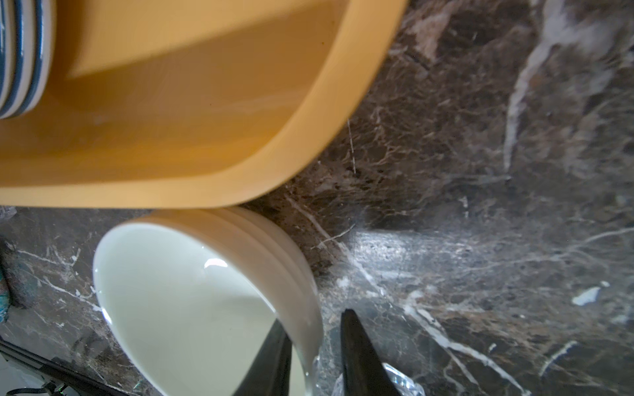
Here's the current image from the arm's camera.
Query: Find the distance between the spot at (x=415, y=215) and the spot at (x=133, y=241).
1) 5.2 in
2) 19.3 in
3) 10.0 in
Result: 1)
Query: Find the distance between the spot at (x=464, y=104) and the spot at (x=178, y=69).
1) 5.7 in
2) 2.7 in
Result: 1)
Query: Find the distance between the spot at (x=447, y=244) and the spot at (x=413, y=148).
1) 1.9 in
2) 1.0 in
3) 7.6 in
4) 3.8 in
Result: 1)
Query: Depth of the spot at (x=178, y=69) from the viewer?
1) 34.3 in
2) 4.8 in
3) 17.8 in
4) 9.3 in
Result: 2)
